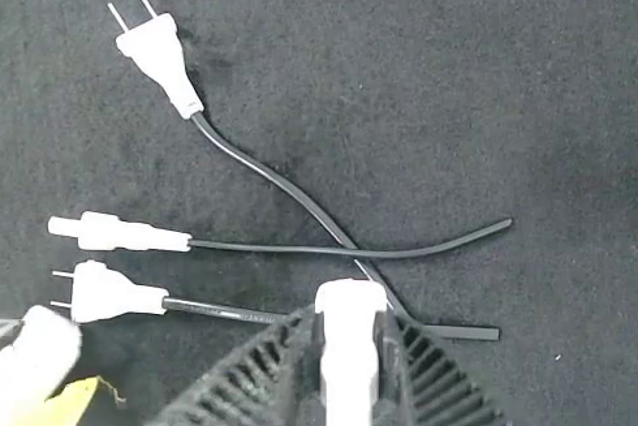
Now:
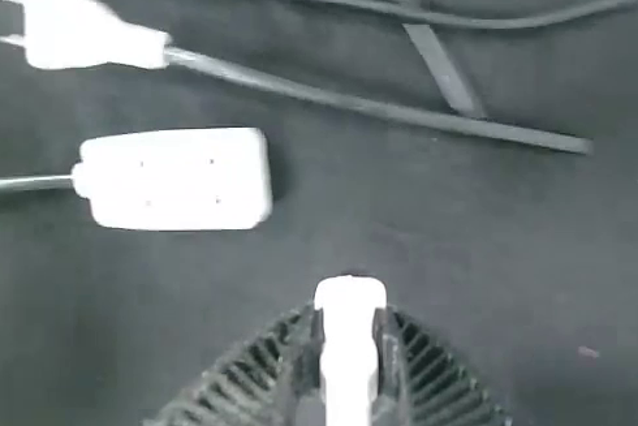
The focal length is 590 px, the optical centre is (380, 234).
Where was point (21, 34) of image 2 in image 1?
[69, 298]
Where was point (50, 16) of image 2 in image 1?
[84, 286]
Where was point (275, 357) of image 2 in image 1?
on the gripper
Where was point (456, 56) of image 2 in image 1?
[388, 279]
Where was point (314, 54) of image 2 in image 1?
[281, 289]
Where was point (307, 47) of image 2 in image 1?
[276, 285]
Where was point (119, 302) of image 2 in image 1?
out of view
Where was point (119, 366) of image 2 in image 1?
out of view
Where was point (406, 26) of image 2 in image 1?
[348, 262]
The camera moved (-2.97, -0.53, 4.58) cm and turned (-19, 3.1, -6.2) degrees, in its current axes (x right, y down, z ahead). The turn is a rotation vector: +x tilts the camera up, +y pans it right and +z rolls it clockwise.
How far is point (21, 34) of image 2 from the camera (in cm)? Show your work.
Same point in image 1: (69, 298)
Lens distortion: small
Without the rotation = (69, 298) rotated by (19, -3.1, 6.2) degrees = (22, 61)
Shift in y = 61 - 34 = 27 px
Pixels from centre = 61 - 234 = -173 px
Depth = (focal length · move down - pixels from centre · move ahead) / shift = (590 · (-0.53) - (-173) · 4.58) / 27 = (-312.7 - (-792.34)) / 27 = 479.64 / 27 = 17.8 cm
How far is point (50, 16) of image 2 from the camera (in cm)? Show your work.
Same point in image 1: (84, 286)
Lens distortion: small
Without the rotation = (84, 286) rotated by (19, -3.1, 6.2) degrees = (38, 49)
Shift in y = 49 - 16 = 33 px
Pixels from centre = 49 - 234 = -185 px
Depth = (focal length · move down - pixels from centre · move ahead) / shift = (590 · (-0.53) - (-185) · 4.58) / 33 = (-312.7 - (-847.3)) / 33 = 534.6 / 33 = 16.2 cm
